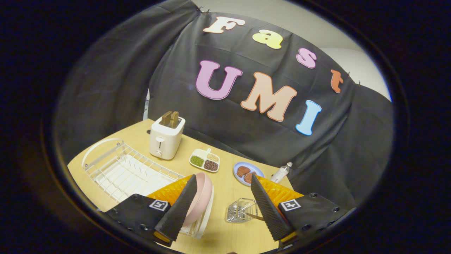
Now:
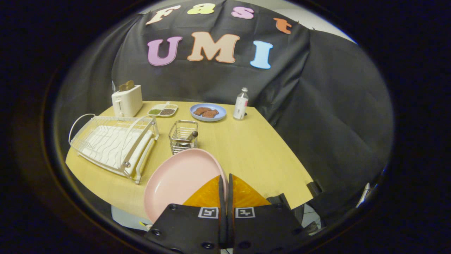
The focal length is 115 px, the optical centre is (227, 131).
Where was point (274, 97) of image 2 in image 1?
[302, 162]
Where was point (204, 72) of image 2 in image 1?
[251, 123]
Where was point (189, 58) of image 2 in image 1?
[242, 103]
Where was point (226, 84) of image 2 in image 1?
[267, 141]
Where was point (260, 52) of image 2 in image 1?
[308, 115]
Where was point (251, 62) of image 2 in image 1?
[297, 126]
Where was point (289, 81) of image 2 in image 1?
[320, 148]
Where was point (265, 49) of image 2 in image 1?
[313, 113]
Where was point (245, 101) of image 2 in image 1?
[285, 174]
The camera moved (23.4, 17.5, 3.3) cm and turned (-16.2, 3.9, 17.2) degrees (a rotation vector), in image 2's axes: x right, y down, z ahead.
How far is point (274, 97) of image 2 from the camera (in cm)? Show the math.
In image 1: (302, 162)
Lens distortion: too large to triangulate
Depth ≈ 89.2 cm
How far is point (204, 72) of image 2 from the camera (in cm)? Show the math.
In image 1: (251, 123)
Lens distortion: too large to triangulate
Depth ≈ 72.0 cm
